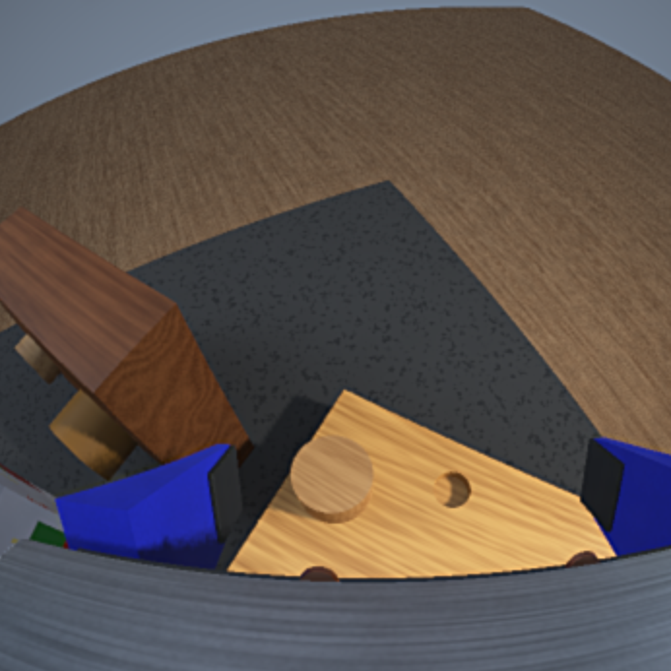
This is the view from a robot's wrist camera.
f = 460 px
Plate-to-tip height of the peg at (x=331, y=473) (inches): 1.0
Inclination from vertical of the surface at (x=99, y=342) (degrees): 90
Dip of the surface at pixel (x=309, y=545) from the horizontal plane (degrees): 0
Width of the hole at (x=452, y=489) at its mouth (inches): 0.9
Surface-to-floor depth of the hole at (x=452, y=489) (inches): 0.3
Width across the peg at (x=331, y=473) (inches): 1.7
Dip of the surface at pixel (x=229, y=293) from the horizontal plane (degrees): 0
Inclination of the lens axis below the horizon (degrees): 54
